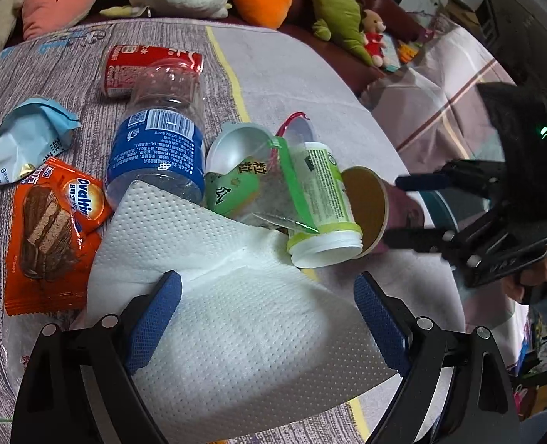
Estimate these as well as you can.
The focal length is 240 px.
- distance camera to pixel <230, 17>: 20.6 in
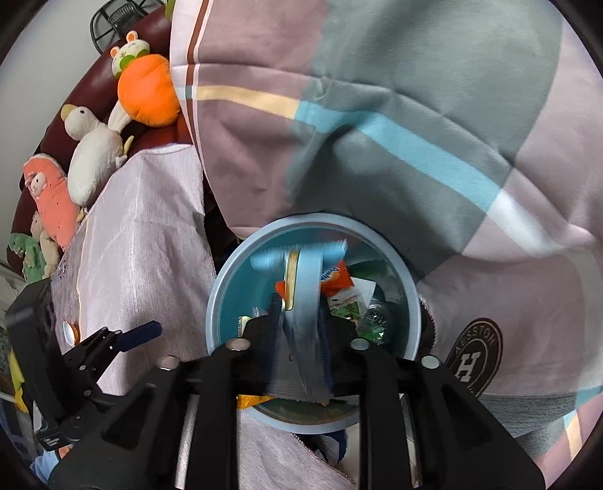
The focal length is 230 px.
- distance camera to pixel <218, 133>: 8.5 in
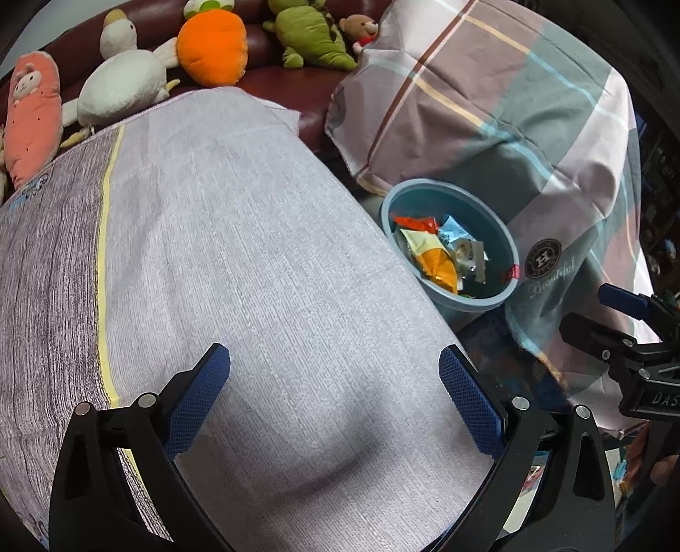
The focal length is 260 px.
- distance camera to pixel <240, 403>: 5.7 in
